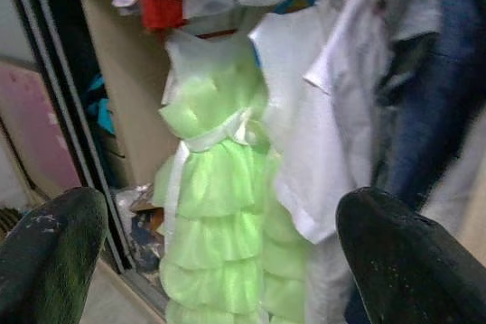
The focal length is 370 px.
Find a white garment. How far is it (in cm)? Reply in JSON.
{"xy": [328, 153], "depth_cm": 42.3}
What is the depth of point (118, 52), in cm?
84.6
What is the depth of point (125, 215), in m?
0.961
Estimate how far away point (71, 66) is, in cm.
85.4
